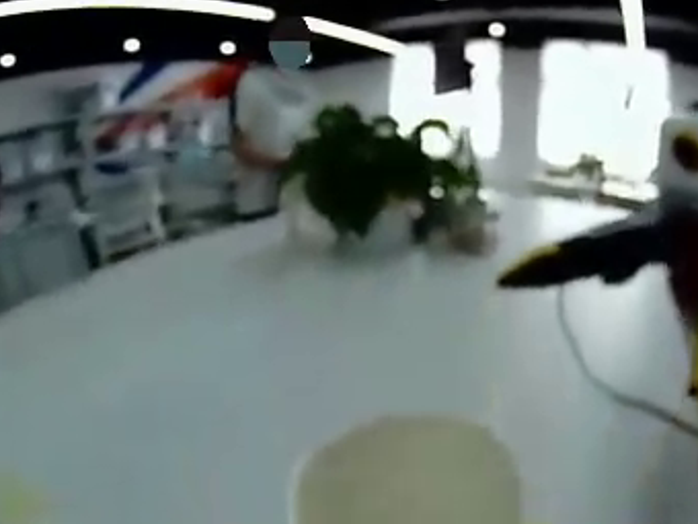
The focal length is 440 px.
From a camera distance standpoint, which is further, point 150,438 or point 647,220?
point 150,438

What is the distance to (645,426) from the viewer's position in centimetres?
29.2

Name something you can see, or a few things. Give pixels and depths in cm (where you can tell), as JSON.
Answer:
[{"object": "cable", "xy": [618, 397]}, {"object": "potted plant", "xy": [366, 181], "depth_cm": 77.2}]

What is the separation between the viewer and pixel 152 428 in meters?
0.35

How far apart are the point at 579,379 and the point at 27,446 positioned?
56.0 centimetres

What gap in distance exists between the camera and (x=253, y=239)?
1.11m

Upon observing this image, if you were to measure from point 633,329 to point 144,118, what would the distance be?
5.55 meters

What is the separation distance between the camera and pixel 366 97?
19.952 feet

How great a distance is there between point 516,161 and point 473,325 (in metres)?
5.07

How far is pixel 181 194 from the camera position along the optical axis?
270.7 cm

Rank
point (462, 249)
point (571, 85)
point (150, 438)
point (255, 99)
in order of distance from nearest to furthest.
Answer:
point (150, 438) → point (462, 249) → point (255, 99) → point (571, 85)

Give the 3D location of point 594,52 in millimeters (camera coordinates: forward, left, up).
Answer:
(4167, -2724, 2664)

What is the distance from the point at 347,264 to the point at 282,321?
270mm

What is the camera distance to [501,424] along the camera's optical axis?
320mm

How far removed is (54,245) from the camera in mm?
908

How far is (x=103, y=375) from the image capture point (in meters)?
0.45

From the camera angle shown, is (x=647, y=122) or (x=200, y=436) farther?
(x=647, y=122)

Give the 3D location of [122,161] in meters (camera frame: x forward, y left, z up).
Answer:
(4.640, 2.698, 1.319)
